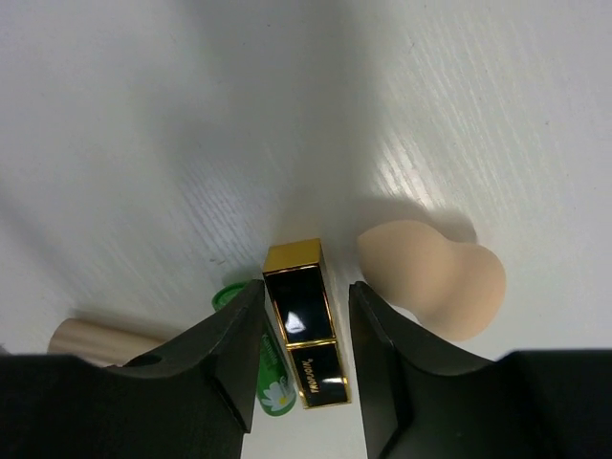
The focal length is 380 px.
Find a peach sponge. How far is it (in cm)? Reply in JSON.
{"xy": [435, 277], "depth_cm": 13.2}
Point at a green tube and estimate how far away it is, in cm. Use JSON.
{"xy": [273, 382], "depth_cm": 17.3}
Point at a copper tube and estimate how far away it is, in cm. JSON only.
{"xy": [96, 339], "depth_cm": 17.3}
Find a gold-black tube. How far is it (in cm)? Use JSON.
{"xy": [305, 329], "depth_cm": 14.9}
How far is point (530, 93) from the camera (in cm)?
13.6
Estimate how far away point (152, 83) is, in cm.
13.9
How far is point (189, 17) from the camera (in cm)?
13.0
